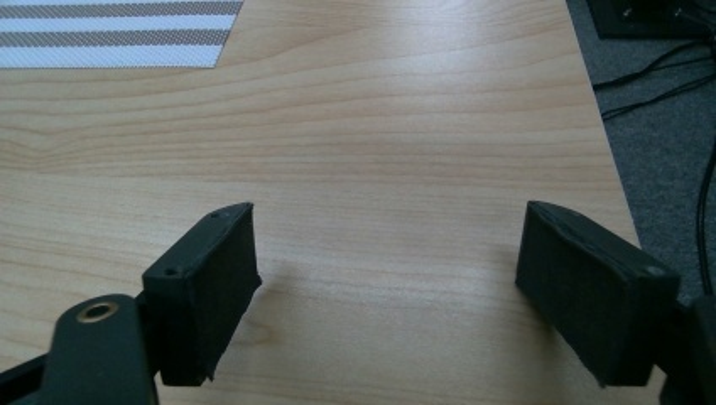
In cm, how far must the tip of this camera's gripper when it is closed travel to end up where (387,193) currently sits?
1.4

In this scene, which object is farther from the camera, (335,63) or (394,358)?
(335,63)

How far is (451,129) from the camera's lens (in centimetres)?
13.3

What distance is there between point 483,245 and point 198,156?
105 mm

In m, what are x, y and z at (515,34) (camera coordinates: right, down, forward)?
(0.068, -0.072, 0.156)

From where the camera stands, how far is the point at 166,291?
61 millimetres

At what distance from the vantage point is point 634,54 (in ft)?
3.471

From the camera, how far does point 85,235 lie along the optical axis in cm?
12.4

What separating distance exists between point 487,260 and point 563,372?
0.109 feet

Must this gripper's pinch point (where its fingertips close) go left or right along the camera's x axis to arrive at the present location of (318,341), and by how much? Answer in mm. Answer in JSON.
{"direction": "left", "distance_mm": 20}

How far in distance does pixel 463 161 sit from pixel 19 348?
148 millimetres

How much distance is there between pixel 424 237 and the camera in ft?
0.372

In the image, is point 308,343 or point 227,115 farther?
point 227,115

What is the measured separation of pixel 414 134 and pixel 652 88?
3.935ft

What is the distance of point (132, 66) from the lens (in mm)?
165

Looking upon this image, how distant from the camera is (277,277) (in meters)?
0.111

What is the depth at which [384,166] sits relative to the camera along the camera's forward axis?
12.8cm

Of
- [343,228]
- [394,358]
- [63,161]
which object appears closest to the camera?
[394,358]

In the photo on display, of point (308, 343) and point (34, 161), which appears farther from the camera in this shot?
point (34, 161)

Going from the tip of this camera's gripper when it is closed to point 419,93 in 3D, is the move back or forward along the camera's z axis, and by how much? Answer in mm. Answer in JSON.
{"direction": "forward", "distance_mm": 31}

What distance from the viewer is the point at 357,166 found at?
129mm

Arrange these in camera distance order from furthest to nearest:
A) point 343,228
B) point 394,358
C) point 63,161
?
point 63,161, point 343,228, point 394,358

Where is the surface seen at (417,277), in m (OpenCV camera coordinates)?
(0.018, 0.022, 0.107)

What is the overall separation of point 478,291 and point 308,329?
49mm

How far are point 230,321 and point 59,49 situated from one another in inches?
7.20

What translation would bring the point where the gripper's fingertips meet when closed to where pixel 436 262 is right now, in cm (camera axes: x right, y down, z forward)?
(1.5, 1.1, -0.3)

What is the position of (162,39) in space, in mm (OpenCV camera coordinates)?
(-92, -77, 173)
